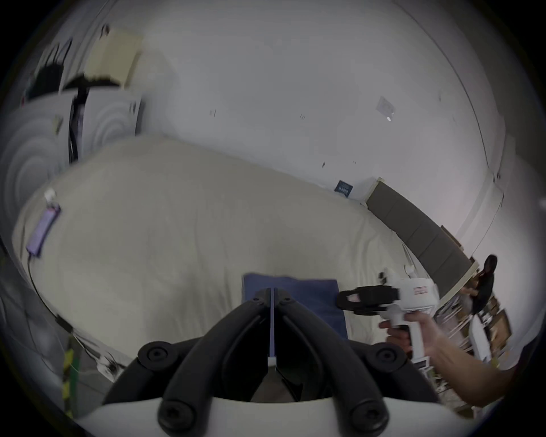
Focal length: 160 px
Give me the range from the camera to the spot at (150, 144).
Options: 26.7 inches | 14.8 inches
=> 26.7 inches
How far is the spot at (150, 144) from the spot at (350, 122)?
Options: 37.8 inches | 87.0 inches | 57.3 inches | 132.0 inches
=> 57.3 inches
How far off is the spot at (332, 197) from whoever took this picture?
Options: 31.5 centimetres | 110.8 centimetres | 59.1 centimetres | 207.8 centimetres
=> 110.8 centimetres
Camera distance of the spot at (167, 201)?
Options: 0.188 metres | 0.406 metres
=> 0.406 metres
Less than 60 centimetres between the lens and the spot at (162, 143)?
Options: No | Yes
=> No
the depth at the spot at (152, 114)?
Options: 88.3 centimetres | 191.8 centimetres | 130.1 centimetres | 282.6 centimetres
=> 88.3 centimetres
